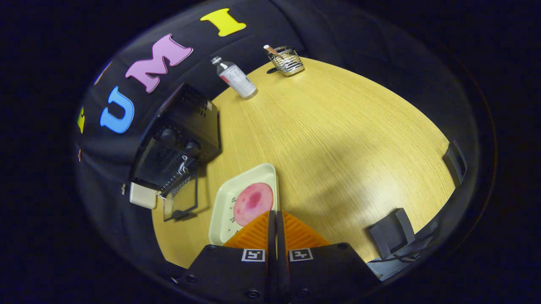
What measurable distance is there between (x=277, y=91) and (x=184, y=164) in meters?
0.341

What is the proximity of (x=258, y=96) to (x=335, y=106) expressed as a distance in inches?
10.17

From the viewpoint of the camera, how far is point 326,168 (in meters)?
0.191

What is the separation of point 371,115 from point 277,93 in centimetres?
26.0

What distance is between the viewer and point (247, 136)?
0.323 metres

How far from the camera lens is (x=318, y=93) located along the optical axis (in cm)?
26.9

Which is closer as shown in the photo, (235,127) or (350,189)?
(350,189)

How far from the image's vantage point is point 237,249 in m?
0.064

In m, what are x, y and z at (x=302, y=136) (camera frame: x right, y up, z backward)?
(0.049, 0.044, -0.240)

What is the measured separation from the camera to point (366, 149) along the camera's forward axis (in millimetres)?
169

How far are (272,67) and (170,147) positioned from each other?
53.9 centimetres

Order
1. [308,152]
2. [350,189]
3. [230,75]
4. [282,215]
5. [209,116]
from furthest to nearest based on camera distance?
[209,116] → [230,75] → [308,152] → [350,189] → [282,215]

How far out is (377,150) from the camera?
0.520 ft

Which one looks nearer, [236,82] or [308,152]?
[308,152]

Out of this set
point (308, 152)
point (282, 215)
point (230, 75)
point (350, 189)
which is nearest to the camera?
point (282, 215)

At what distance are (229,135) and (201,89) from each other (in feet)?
1.611

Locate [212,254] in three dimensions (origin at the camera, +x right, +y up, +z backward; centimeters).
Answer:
(-3.6, -6.6, -5.5)

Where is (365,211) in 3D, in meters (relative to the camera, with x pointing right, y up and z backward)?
(0.114, -0.077, -0.134)

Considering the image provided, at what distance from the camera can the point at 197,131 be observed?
0.898 feet

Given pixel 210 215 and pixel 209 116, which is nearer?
pixel 210 215

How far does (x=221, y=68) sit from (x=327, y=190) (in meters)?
0.419

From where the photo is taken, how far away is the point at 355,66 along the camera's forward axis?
0.519 m

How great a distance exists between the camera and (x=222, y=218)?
0.733 ft
